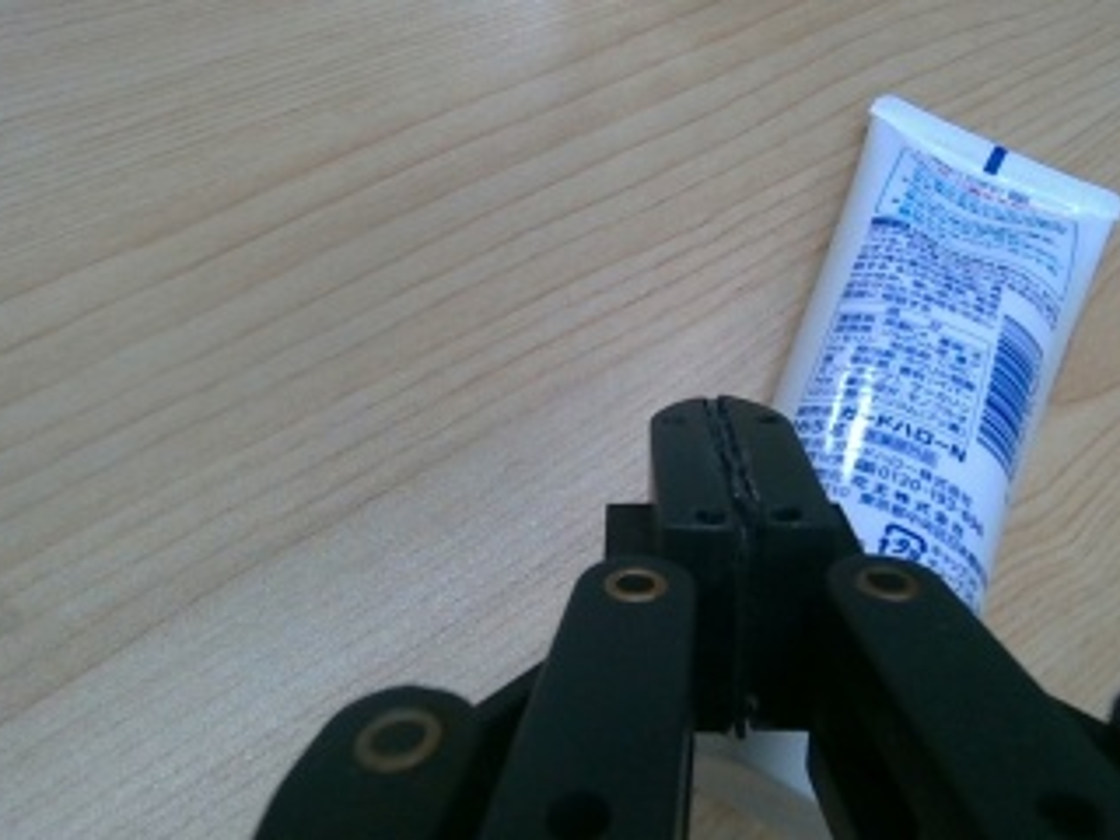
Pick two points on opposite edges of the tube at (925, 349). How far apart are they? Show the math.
Real size ≈ 4.6 cm
Edge pixels: (809, 308), (1043, 392)
Size in pixels = √((1043 − 809)² + (392 − 308)²) = 249 px
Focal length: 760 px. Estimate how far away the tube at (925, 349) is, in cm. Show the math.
Distance from the camera = focal length × real size / size in pixels = 760 × 4.6 / 249 = 14.0 cm
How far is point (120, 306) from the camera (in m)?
0.15
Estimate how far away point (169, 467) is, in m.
0.14
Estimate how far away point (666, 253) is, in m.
0.17
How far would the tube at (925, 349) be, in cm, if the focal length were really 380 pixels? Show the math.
Distance from the camera = focal length × real size / size in pixels = 380 × 4.6 / 249 = 7.0 cm
